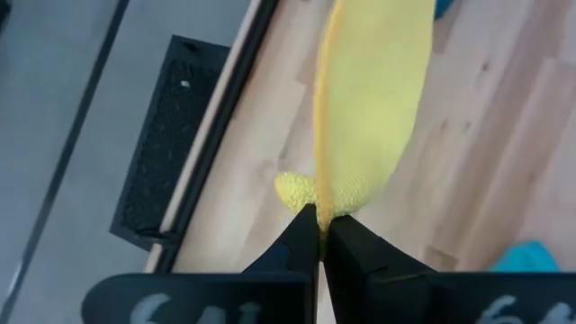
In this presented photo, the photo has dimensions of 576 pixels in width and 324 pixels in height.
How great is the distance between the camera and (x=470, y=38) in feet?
1.197

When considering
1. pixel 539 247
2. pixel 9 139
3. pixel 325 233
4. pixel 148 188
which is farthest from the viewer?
pixel 9 139

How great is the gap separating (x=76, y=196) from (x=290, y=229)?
1.969 meters

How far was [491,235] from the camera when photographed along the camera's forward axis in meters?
0.341

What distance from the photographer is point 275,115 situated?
0.427 metres

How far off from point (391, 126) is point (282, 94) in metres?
0.332

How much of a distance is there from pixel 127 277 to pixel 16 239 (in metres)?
2.380

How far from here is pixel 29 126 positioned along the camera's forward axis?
69.57 inches

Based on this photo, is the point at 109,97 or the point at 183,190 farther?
the point at 109,97

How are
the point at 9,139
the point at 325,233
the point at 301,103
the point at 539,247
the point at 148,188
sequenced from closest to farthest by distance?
the point at 325,233 < the point at 539,247 < the point at 301,103 < the point at 148,188 < the point at 9,139

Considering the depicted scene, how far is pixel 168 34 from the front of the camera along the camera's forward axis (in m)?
1.533

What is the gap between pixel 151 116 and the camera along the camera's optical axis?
2.648ft

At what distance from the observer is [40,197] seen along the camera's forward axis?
5.579ft

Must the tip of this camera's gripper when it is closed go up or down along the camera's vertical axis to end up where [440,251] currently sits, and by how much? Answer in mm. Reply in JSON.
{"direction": "down", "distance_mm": 87}

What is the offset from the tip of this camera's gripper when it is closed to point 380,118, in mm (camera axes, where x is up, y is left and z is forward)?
(37, -24, 0)

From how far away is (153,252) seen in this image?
0.440 meters

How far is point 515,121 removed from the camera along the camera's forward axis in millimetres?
344

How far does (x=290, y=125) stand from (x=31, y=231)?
80.55 inches

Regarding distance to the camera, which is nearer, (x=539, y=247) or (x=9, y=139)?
(x=539, y=247)

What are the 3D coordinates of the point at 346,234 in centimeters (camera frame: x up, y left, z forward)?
(-1.8, -1.5, 7.7)

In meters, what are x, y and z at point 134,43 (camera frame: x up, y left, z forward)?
(0.671, 0.862, 1.595)

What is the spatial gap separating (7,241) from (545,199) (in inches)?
97.94

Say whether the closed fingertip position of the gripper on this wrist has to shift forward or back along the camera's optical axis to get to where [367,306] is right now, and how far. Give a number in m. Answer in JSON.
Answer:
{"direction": "back", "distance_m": 0.052}

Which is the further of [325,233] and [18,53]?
[18,53]

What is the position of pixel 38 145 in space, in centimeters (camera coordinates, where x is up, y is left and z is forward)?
(11.9, 152.2, 173.8)

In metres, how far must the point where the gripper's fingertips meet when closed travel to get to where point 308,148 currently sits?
0.304
